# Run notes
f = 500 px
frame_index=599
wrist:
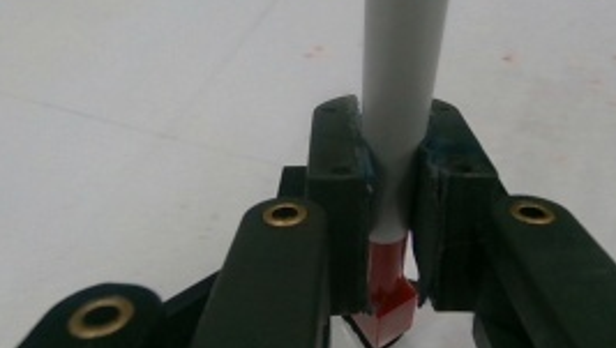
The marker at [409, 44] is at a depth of 0.072 m.
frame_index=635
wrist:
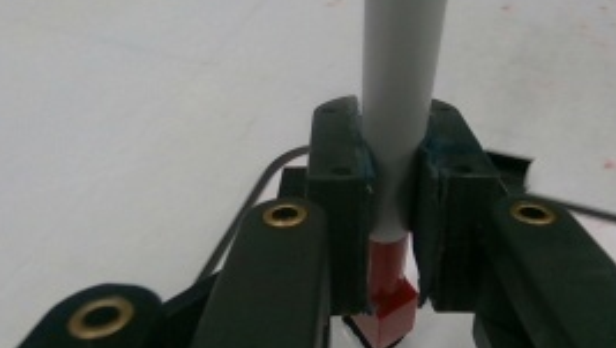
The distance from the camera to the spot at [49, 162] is 0.184 m.
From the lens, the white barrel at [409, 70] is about 0.078 m away.
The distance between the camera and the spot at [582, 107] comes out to 0.181 m.
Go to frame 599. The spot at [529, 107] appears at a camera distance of 0.184 m.
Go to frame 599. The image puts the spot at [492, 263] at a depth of 0.073 m.
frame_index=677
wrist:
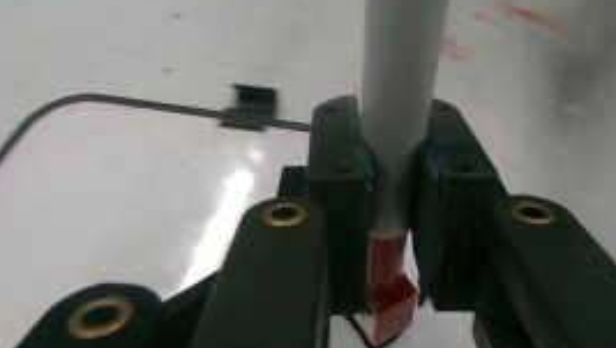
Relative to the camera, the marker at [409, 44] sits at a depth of 0.075 m.
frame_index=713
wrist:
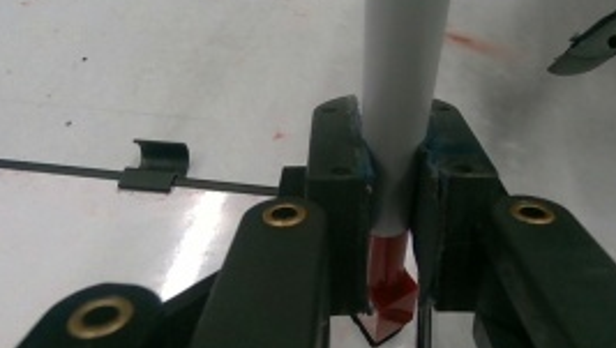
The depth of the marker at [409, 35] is 0.072 m.
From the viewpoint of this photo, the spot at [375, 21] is 0.074 m away.
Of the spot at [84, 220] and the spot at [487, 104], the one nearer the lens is the spot at [84, 220].
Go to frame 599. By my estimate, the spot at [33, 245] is 0.161 m from the camera.
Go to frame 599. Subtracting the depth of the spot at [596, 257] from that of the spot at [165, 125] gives 0.130 m.
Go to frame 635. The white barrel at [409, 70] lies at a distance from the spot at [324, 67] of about 0.135 m.
